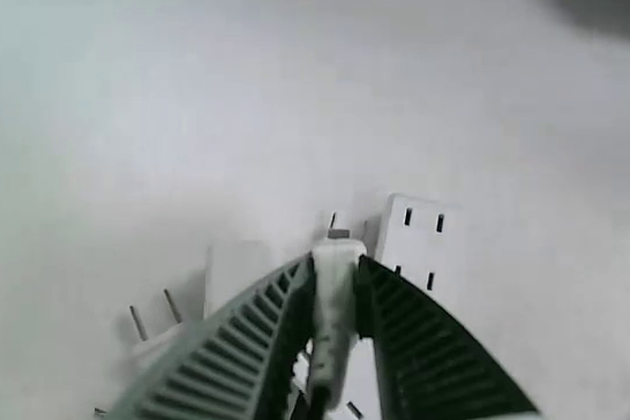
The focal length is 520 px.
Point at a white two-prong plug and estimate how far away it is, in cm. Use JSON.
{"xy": [335, 257], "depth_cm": 13.1}
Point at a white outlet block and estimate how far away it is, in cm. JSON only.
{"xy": [419, 240], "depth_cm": 18.4}
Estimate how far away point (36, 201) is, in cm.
19.7
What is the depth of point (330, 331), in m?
0.120
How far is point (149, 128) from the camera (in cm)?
21.0
